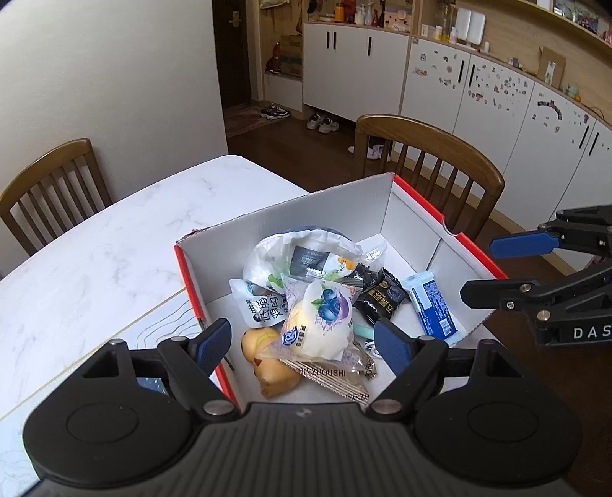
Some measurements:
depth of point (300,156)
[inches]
81.4 inches
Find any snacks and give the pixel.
(319,317)
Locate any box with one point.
(291,214)
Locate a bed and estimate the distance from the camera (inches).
not in frame
